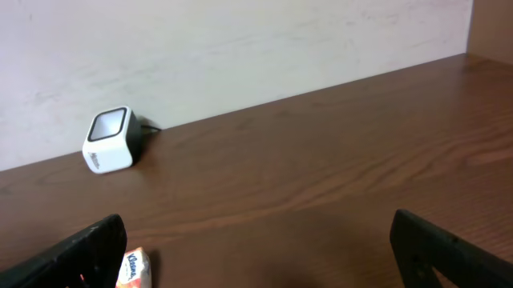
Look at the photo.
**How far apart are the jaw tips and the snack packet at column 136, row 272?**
approximately 22.1 centimeters

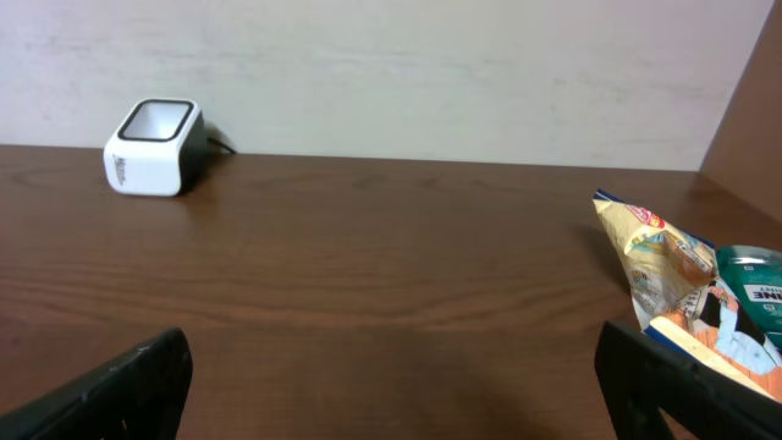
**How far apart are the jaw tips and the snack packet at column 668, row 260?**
approximately 32.2 centimeters

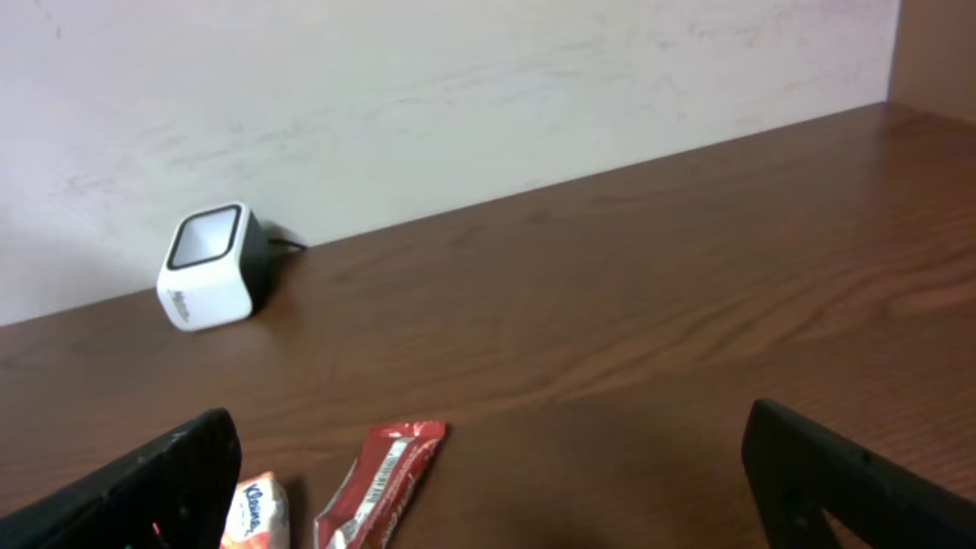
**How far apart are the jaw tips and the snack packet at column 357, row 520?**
approximately 18.1 centimeters

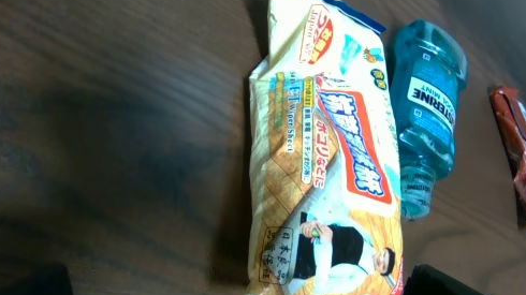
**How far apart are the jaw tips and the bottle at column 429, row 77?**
approximately 26.3 centimeters

